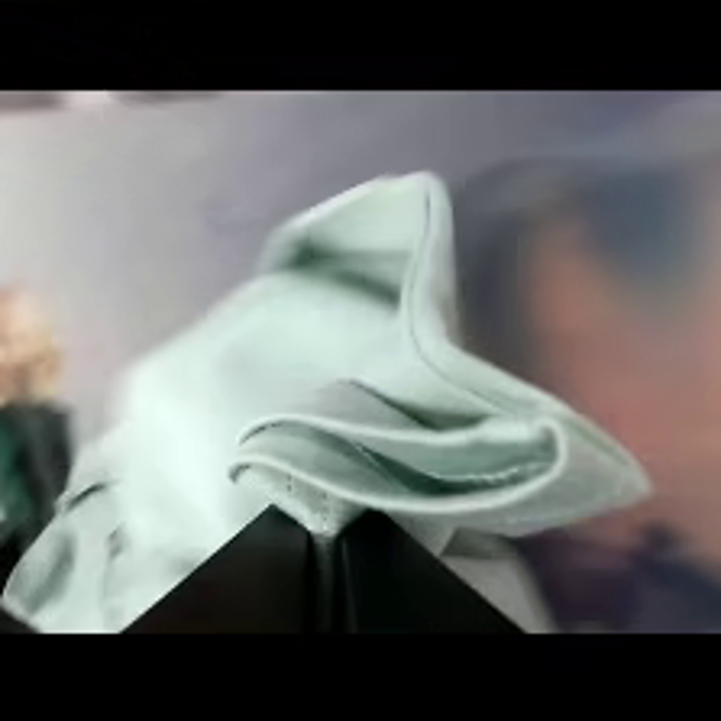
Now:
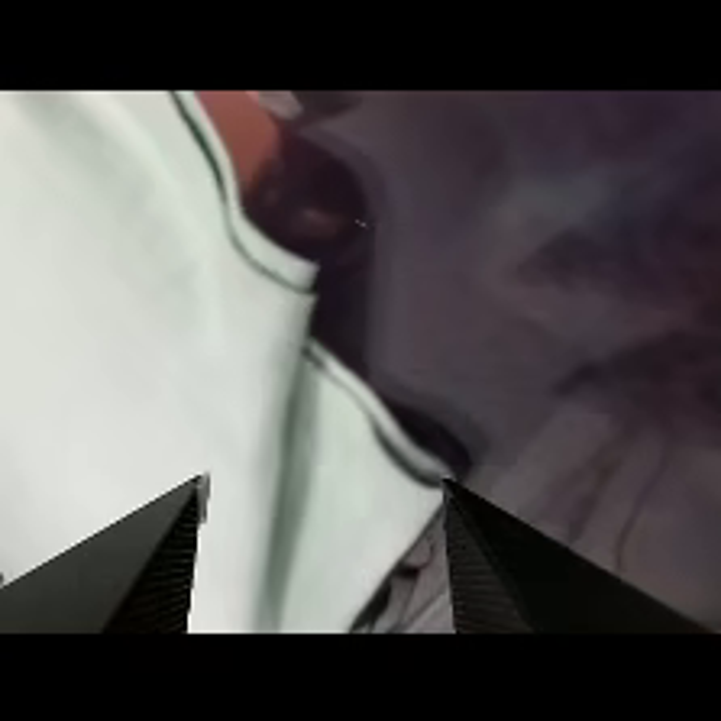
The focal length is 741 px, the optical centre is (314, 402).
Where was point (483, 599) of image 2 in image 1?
on the gripper
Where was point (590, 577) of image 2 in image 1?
on the gripper
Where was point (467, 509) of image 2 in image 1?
on the gripper
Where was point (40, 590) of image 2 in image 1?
on the gripper
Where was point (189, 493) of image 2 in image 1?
on the gripper
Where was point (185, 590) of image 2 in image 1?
on the gripper
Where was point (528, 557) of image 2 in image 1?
on the gripper
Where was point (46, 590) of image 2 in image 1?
on the gripper
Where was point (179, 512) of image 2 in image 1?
on the gripper
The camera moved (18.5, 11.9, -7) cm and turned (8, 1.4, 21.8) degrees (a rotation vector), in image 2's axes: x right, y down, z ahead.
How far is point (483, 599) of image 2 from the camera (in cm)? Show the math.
In image 1: it moves with the camera, so can't triangulate
Estimated depth ≈ 16.2 cm
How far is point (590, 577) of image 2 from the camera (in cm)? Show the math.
In image 1: it moves with the camera, so can't triangulate
Estimated depth ≈ 14.2 cm
